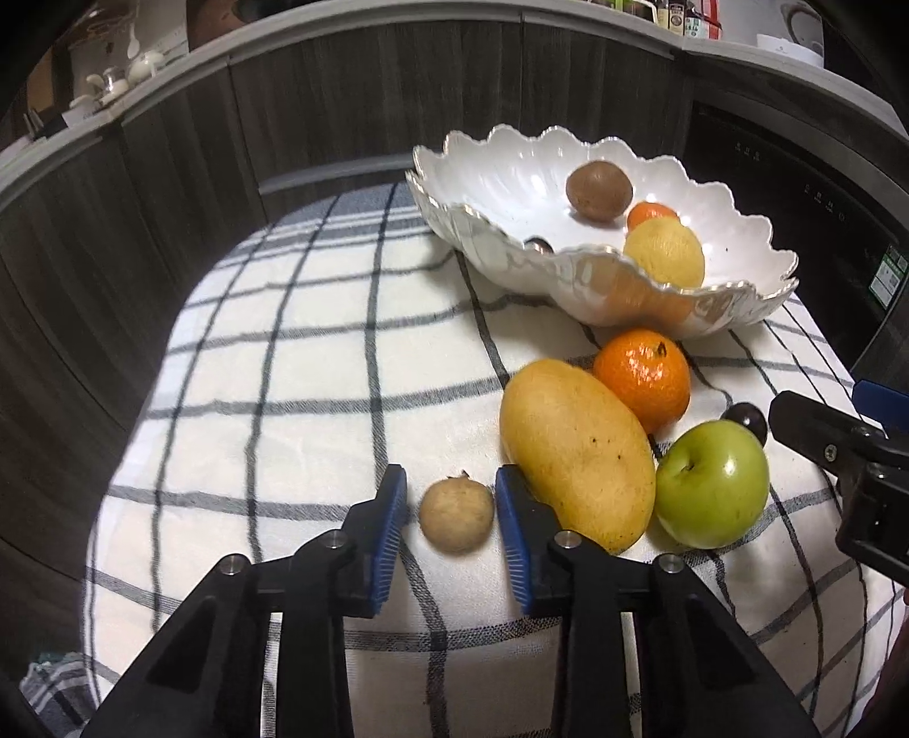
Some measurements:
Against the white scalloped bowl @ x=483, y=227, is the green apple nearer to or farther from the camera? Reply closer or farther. closer
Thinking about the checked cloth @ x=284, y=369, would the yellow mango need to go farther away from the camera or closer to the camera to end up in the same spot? farther
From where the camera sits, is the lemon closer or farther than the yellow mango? farther
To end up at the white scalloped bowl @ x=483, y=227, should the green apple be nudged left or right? left
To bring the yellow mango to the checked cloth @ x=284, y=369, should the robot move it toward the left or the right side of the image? left
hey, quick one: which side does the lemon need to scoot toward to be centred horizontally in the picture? left
